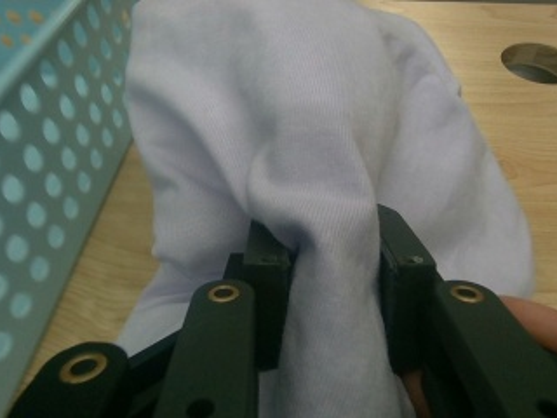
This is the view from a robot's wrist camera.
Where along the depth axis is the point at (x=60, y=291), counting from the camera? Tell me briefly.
That's 165 millimeters.
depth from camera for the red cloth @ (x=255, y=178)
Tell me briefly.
There isn't a red cloth in this view.
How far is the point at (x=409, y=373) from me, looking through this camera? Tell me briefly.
The camera is 80 millimeters from the point at (x=409, y=373).
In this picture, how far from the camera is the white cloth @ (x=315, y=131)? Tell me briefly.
Depth: 87 millimeters.
